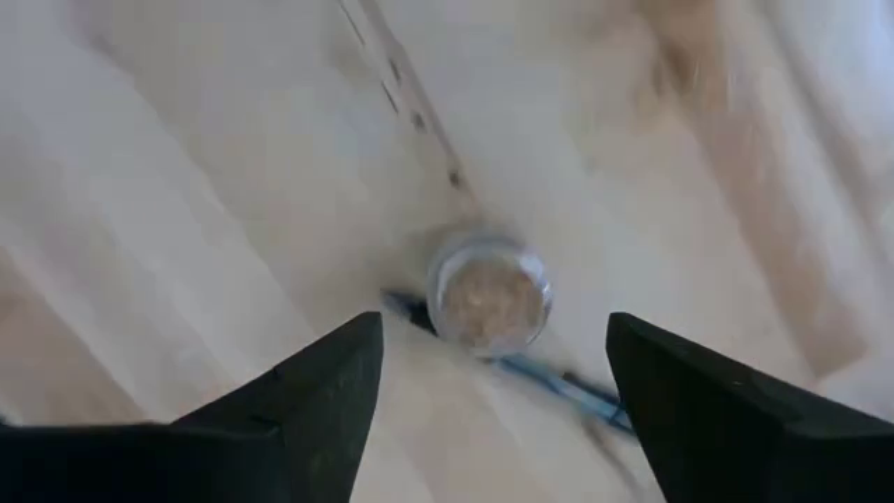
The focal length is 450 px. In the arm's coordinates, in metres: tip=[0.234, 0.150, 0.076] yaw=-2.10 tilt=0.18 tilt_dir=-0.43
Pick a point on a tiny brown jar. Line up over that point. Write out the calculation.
Tiny brown jar: pixel (488, 292)
Going straight down, the gripper lands at: (484, 263)
Offset right in the picture ≈ 0.002 m
Offset up in the picture ≈ -0.011 m
Picture right, in the arm's axes = (cos(yaw), sin(yaw)) = (cos(-2.10), sin(-2.10)) = (-0.505, -0.863)
Picture up, in the arm's axes = (-sin(yaw), cos(yaw)) = (0.863, -0.505)
Move = offset right × picture right + offset up × picture up = 0.002 × (-0.505, -0.863) + (-0.011) × (0.863, -0.505) = (-0.011, 0.004) m
Goal = tip + move = (0.234, 0.150) + (-0.011, 0.004) = (0.223, 0.154) m
Length of the move = √((-0.011)² + 0.004²) = 0.012 m
Lined up before moving (within 0.02 m)? 0.012 < 0.02, so yes
